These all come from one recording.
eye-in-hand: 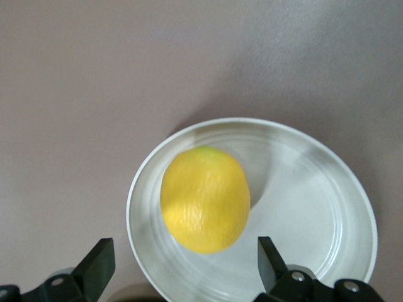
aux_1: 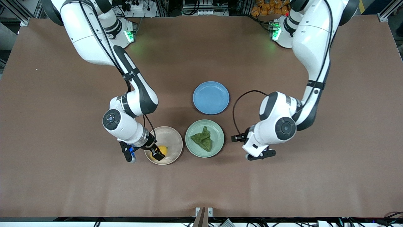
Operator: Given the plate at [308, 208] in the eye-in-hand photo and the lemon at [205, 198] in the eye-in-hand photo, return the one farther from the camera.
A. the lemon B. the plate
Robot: B.
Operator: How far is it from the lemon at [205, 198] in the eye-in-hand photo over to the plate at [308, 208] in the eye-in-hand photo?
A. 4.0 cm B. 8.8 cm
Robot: B.
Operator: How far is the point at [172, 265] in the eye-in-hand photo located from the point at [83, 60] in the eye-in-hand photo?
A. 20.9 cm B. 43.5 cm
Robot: A.
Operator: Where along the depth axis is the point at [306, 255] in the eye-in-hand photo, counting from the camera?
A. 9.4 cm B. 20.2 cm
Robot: B.
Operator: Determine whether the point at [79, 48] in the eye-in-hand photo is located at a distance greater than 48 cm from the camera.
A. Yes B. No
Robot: B.
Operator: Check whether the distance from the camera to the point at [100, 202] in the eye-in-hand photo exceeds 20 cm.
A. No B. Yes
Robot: B.
